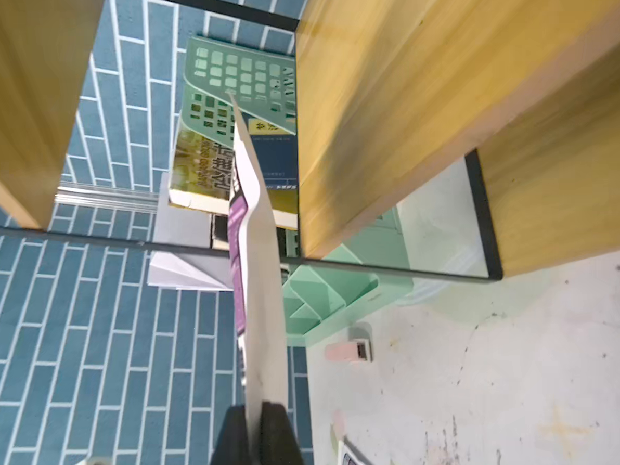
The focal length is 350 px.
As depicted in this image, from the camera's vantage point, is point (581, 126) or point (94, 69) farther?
point (94, 69)

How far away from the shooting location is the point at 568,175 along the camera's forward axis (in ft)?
0.886

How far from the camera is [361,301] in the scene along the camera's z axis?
1.464 feet

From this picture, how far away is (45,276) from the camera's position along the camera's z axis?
24.66 inches

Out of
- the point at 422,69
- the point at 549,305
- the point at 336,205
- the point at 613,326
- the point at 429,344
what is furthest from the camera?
the point at 429,344

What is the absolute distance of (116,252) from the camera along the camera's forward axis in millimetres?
703

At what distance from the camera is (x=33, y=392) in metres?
0.549

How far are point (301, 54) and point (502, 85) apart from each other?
21.8 cm

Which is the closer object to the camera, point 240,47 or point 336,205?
point 336,205

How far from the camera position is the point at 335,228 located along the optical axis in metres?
0.200

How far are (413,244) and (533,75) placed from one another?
33.6 centimetres

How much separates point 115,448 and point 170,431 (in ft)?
0.310

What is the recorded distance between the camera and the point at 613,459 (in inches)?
9.61

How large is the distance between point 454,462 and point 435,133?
0.322 metres

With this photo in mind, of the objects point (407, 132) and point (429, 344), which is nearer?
point (407, 132)

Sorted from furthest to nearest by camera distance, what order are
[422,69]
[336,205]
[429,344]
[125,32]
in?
[125,32] → [429,344] → [336,205] → [422,69]

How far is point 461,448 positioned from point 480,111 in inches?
12.56

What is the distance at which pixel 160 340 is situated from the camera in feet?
2.186

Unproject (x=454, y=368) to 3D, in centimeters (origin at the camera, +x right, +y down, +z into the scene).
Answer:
(12.8, 11.6, 35.8)

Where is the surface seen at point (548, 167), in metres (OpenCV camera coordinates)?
(0.165, -0.044, 0.282)

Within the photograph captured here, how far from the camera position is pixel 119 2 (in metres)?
0.414

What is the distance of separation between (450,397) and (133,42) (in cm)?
56.0

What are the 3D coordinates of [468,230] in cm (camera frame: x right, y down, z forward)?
(14.2, -0.3, 35.8)
